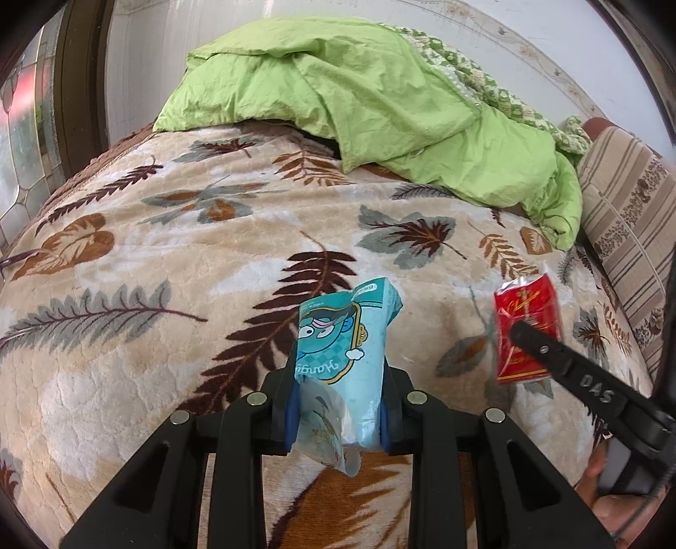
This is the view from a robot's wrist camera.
Pick the nearer of the surface at [358, 371] and the surface at [420, 249].
the surface at [358, 371]
For this image, is the camera closer to the surface at [172, 274] or not, when compared with the surface at [189, 362]? (Y/N)
N
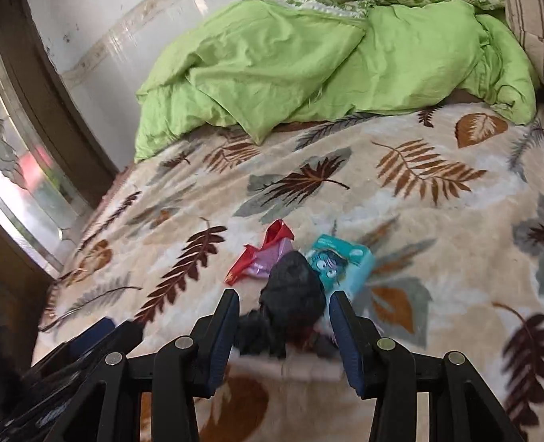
Pick the nearer of the surface at [470, 269] and the surface at [198, 214].
the surface at [470, 269]
For this image, is the camera closer to the surface at [343, 114] or not, when compared with the surface at [218, 404]? (Y/N)
N
